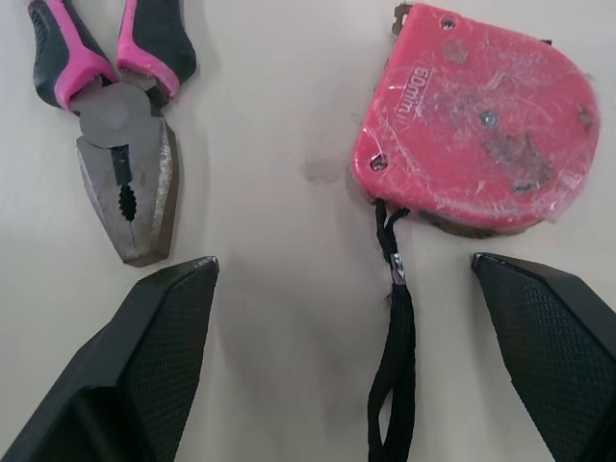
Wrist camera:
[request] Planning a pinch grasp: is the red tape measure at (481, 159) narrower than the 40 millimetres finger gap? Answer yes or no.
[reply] No
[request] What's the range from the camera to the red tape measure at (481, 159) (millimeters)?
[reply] 97
